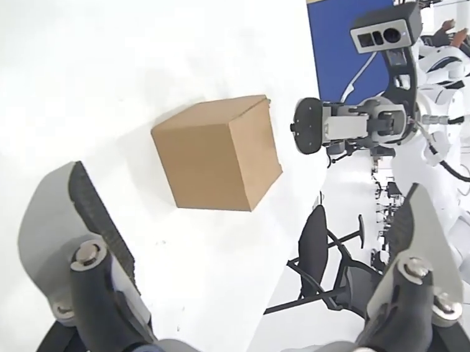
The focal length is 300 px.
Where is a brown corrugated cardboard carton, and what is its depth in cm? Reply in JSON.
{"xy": [218, 156], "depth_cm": 24.6}
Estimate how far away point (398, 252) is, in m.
0.09
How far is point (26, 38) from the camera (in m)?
0.17
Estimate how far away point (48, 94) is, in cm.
18.4
